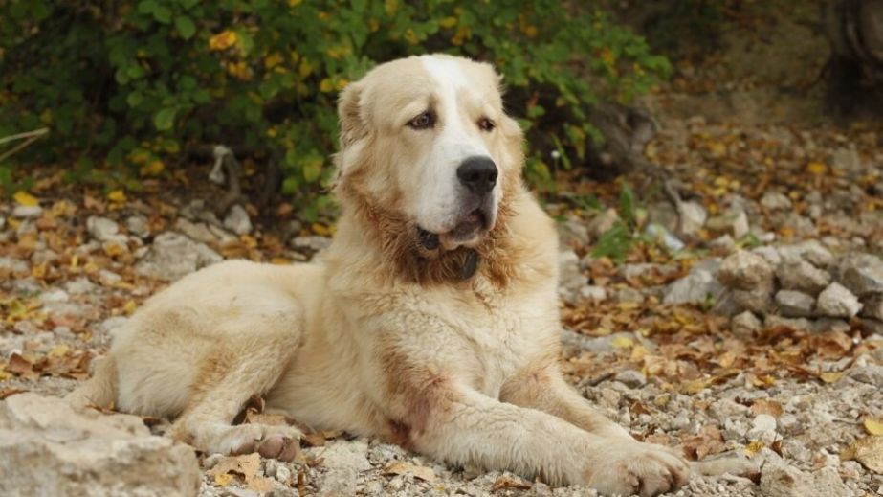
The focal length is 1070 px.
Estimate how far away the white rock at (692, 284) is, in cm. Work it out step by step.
Edge pixels: (663, 302), (716, 279)
Real span: about 35.9 cm
Span in pixels = sqrt((716 - 663)^2 + (302 - 279)^2) = 58 px
Distance from the camera = focal length * real span / span in pixels = 1070 * 35.9 / 58 = 662.3 cm
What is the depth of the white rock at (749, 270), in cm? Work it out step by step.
Edge pixels: (717, 270), (774, 270)
Real span: about 31.6 cm
Span in pixels = 774 - 717 = 57 px
Distance from the camera = focal length * real span / span in pixels = 1070 * 31.6 / 57 = 593.2 cm
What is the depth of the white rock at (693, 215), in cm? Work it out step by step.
Edge pixels: (691, 200), (691, 234)
Real span: about 27.4 cm
Span in pixels = 234 - 200 = 34 px
Distance from the camera = focal length * real span / span in pixels = 1070 * 27.4 / 34 = 862.3 cm
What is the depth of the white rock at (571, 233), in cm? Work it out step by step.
Edge pixels: (557, 233), (589, 233)
Real span: about 23.7 cm
Span in pixels = 589 - 557 = 32 px
Distance from the camera = focal length * real span / span in pixels = 1070 * 23.7 / 32 = 792.5 cm
